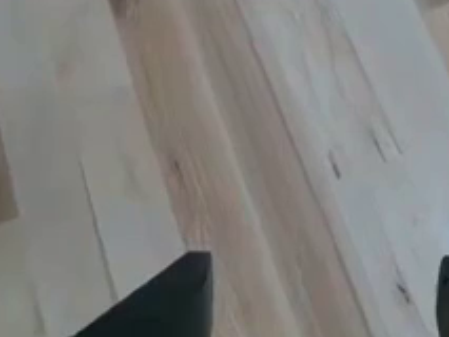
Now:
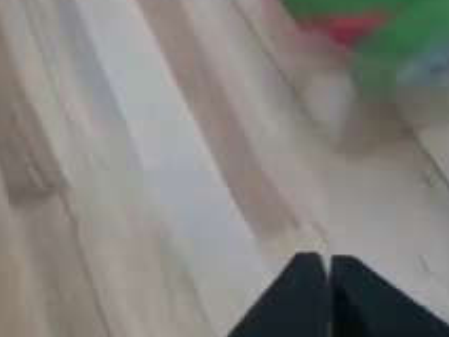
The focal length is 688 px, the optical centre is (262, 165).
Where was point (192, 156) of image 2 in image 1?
out of view
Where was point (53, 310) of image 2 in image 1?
[220, 75]
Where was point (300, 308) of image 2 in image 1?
on the gripper
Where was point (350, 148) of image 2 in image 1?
out of view
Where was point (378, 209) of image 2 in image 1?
out of view
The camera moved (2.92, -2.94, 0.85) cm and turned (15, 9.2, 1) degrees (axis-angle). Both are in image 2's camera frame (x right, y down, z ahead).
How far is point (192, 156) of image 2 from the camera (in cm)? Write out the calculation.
Match in image 1: out of view, so can't triangulate
Depth ≈ 45.1 cm
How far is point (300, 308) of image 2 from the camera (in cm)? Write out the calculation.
Match in image 1: it moves with the camera, so can't triangulate
Depth ≈ 8.4 cm
